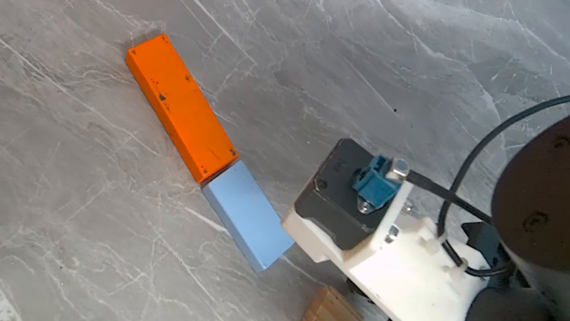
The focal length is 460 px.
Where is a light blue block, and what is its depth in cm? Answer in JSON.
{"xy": [233, 190], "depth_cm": 28.7}
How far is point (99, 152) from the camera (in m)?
0.28
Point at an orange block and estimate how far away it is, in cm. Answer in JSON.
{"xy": [182, 107], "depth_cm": 28.8}
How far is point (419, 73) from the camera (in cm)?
39.4
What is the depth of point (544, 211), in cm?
13.9
